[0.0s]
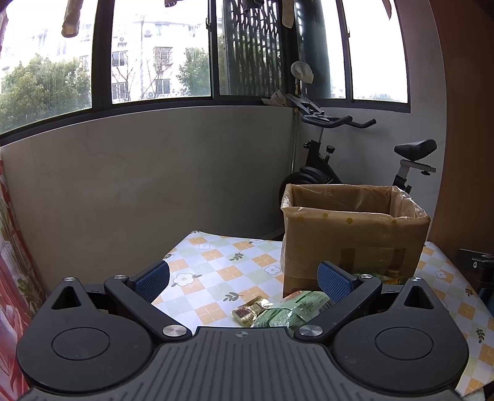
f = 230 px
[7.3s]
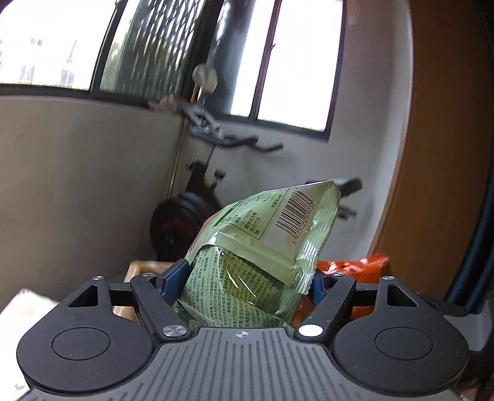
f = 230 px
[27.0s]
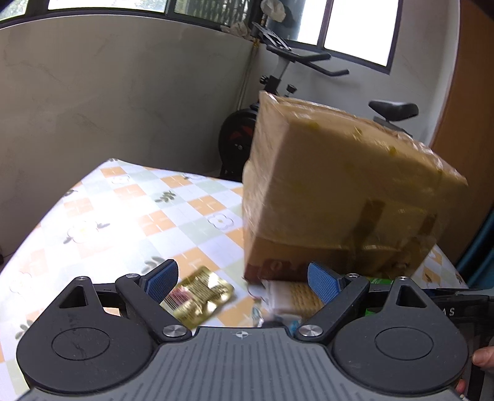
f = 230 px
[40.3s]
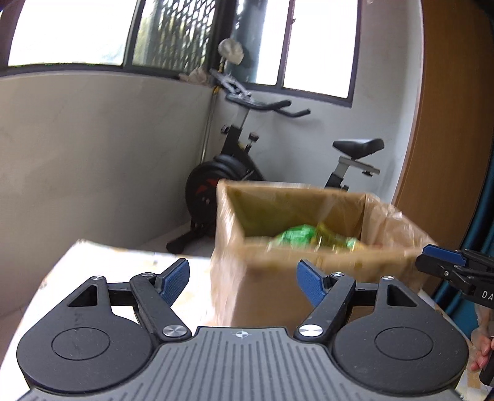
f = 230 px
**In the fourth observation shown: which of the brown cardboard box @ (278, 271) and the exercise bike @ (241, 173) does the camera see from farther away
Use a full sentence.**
Comparing the exercise bike @ (241, 173) and the brown cardboard box @ (278, 271), the more distant object is the exercise bike.

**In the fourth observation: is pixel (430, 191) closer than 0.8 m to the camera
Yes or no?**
yes

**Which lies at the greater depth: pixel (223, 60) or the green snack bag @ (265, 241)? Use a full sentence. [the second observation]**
Of pixel (223, 60) and the green snack bag @ (265, 241), the camera is farther from pixel (223, 60).

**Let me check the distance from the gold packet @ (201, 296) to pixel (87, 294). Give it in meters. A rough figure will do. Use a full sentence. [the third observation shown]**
The direct distance between the gold packet @ (201, 296) and pixel (87, 294) works out to 0.2 m.

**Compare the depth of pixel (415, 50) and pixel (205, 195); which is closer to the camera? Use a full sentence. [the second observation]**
Out of pixel (415, 50) and pixel (205, 195), closest to the camera is pixel (415, 50).

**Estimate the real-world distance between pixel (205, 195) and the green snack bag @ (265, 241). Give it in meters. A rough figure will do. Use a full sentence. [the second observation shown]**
distance from pixel (205, 195) to the green snack bag @ (265, 241) is roughly 1.0 m

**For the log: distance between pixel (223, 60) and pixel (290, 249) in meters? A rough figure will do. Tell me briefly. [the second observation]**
The distance separating pixel (223, 60) and pixel (290, 249) is roughly 1.8 m.

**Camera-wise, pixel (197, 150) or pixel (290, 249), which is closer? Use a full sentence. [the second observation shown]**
Comparing pixel (197, 150) and pixel (290, 249), the smaller distance from the camera belongs to pixel (290, 249).

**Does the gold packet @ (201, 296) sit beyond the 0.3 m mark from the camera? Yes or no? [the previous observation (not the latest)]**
no

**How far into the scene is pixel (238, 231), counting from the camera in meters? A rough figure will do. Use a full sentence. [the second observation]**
From where the picture was taken, pixel (238, 231) is about 0.1 m away.

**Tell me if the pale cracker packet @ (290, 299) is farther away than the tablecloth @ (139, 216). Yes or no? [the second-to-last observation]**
no

